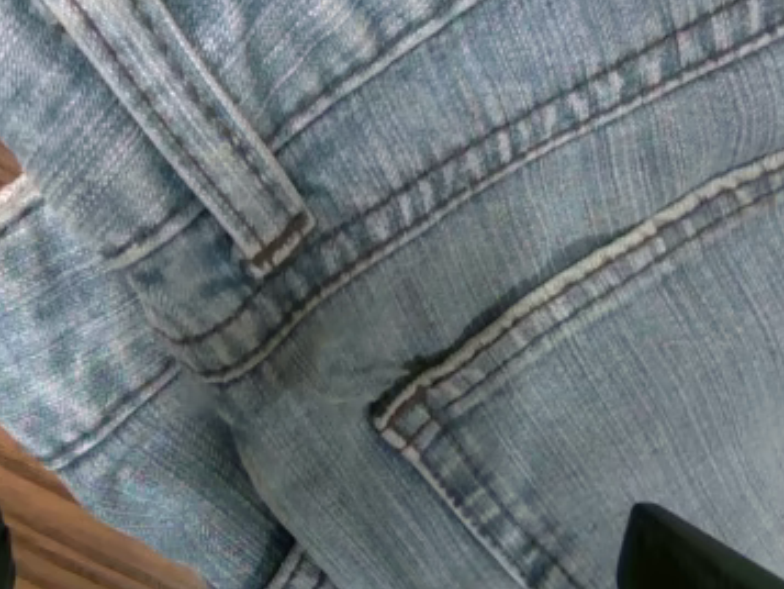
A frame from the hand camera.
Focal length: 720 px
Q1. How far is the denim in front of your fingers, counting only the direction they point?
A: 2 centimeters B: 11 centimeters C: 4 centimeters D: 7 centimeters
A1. C

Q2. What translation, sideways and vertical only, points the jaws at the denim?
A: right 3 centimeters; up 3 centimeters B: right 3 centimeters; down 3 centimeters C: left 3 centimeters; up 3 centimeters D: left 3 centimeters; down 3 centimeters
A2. A

